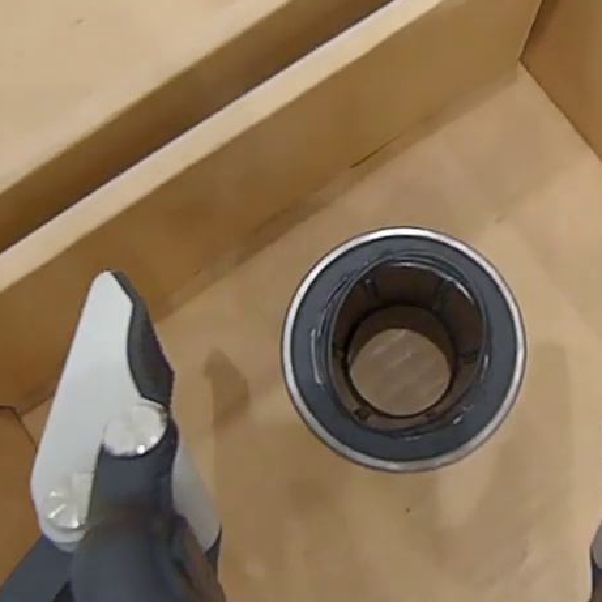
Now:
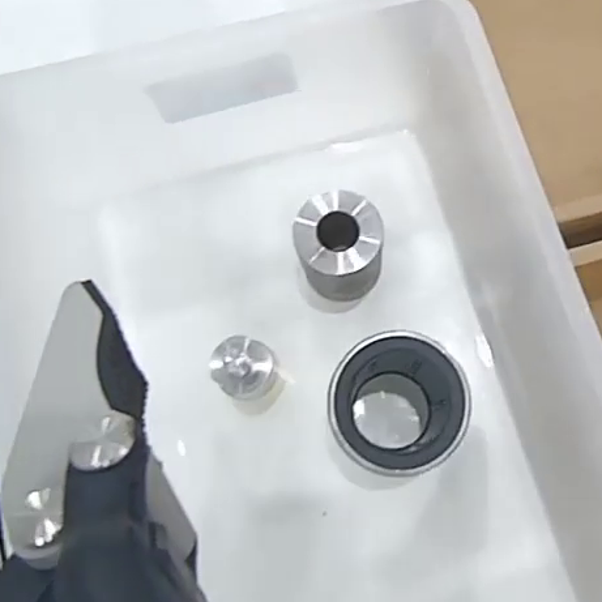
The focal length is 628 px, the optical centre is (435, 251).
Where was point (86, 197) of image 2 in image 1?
out of view
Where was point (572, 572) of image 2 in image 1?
out of view
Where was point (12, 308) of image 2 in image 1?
out of view
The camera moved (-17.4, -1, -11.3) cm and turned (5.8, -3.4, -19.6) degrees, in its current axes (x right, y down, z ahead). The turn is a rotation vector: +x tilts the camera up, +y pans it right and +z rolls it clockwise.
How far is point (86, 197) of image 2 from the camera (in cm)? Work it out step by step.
Match in image 1: out of view, so can't triangulate
Depth ≈ 30.6 cm
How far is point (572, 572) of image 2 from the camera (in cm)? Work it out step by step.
Match in image 1: out of view, so can't triangulate
Depth ≈ 27.5 cm
